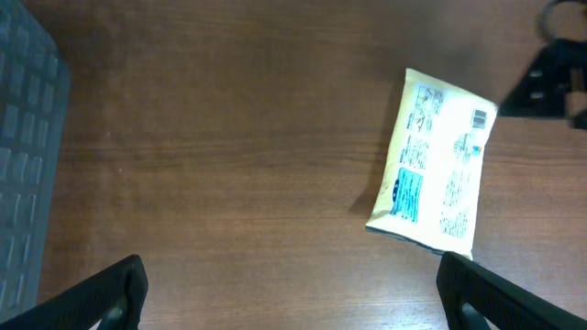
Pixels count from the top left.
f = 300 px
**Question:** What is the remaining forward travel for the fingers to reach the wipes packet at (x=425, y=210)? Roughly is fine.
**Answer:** Around 24 cm to go.

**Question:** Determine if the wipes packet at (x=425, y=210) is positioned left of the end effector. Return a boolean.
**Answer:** false

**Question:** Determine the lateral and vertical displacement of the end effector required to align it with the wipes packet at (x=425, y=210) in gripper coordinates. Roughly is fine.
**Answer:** You'd move 16 cm to the right and 14 cm down.

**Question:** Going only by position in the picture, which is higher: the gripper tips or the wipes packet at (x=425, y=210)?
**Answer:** In the picture, the wipes packet at (x=425, y=210) appears higher than the gripper tips.

